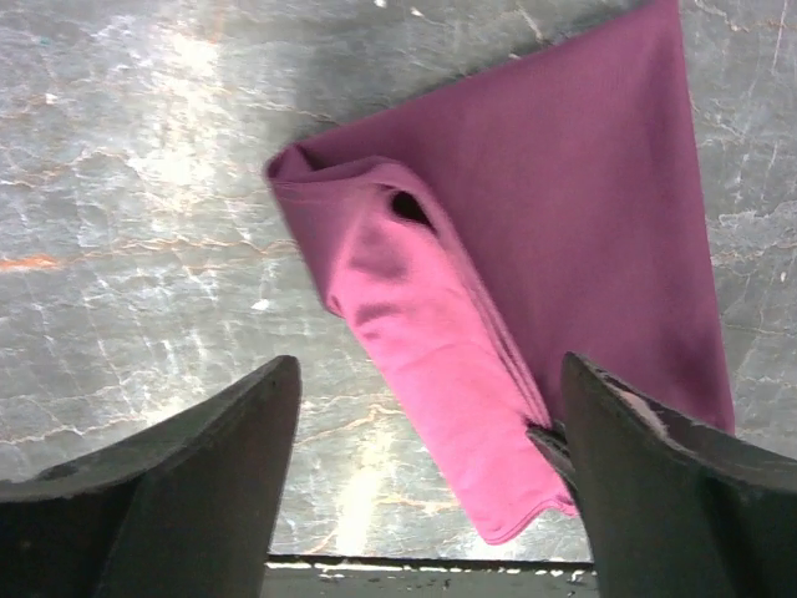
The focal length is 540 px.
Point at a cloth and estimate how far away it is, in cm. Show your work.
Pixel: (493, 211)
Edge pixels: (370, 354), (703, 221)
Span in pixels = √((703 - 370)² + (354 - 221)²) = 359 px
Physical span ≈ 17.0 cm
Depth = focal length × physical span / span in pixels = 540 × 17.0 / 359 = 25.6 cm
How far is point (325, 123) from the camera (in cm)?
21.0
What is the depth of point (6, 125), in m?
0.19
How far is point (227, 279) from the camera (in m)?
0.23
